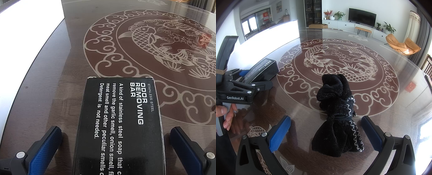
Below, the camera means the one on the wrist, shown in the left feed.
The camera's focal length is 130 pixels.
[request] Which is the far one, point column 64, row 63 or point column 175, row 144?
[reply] point column 64, row 63
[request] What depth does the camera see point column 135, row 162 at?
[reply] 70 mm
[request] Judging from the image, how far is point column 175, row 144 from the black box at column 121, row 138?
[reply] 53 mm
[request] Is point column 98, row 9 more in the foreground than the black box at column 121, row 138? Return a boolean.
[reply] false
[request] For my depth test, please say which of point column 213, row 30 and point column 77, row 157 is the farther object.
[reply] point column 213, row 30
